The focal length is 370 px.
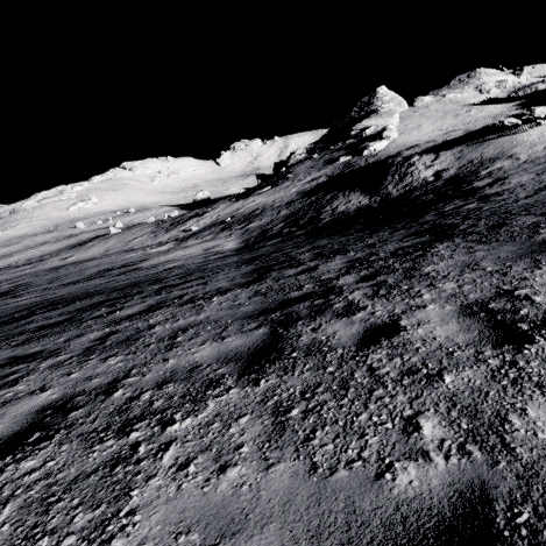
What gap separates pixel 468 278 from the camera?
183 inches

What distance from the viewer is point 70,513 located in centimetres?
204

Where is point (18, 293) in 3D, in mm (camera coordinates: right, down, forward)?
(-13145, 1089, 19076)

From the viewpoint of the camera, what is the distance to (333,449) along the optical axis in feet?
6.98

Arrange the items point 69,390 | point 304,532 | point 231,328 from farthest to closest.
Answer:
point 231,328, point 69,390, point 304,532

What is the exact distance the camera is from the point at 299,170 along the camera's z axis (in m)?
57.2

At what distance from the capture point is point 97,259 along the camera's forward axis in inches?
1373

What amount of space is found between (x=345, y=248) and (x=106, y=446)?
26.1 feet

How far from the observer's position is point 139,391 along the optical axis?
3403 mm

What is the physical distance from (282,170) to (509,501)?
217 ft

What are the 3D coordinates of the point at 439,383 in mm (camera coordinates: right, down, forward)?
(1150, 766, 2564)

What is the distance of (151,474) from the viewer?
7.33ft

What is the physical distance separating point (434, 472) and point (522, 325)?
1.94m

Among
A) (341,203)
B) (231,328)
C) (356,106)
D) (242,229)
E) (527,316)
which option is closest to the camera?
(527,316)

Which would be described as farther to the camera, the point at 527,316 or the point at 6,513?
the point at 527,316

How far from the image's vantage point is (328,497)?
1.80 m

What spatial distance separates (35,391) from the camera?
12.8 feet

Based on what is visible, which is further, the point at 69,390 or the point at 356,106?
the point at 356,106

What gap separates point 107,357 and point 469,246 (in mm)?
6030

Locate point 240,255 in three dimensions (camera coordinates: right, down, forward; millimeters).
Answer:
(-1432, -756, 16344)

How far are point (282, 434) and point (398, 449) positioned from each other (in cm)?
72

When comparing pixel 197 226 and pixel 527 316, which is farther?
pixel 197 226

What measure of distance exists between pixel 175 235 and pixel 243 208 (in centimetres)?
810
